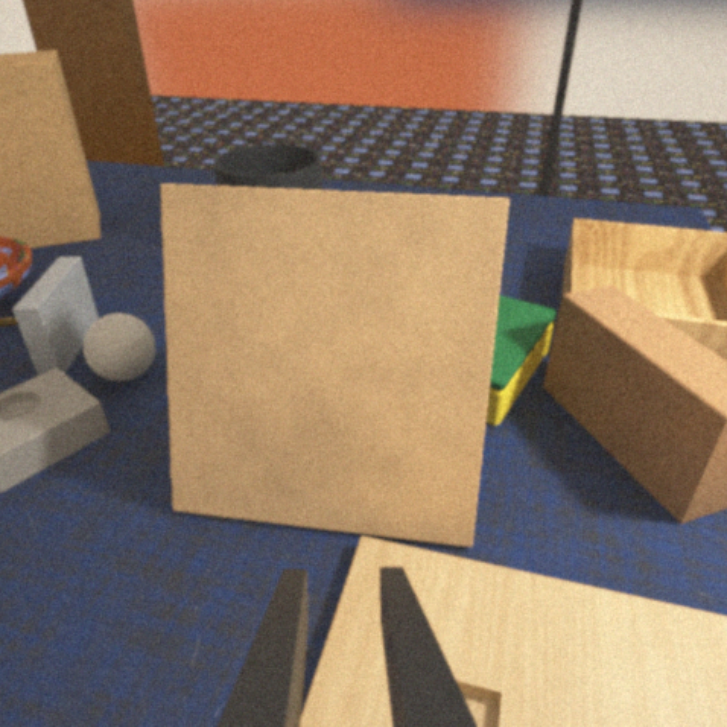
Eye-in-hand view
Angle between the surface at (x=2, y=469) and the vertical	0 degrees
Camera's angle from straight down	55 degrees
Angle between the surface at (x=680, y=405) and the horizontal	90 degrees
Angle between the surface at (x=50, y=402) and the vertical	90 degrees
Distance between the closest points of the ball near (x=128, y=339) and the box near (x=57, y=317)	2.0 centimeters
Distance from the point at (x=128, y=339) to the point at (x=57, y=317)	5.9 centimeters
